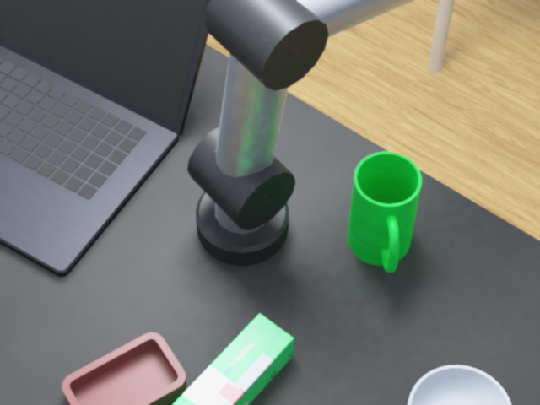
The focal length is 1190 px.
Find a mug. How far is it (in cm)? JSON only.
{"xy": [383, 219], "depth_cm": 120.3}
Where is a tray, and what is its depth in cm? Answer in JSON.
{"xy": [129, 376], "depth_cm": 119.8}
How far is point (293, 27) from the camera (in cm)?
101.9
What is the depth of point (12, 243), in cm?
127.7
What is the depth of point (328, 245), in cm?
129.0
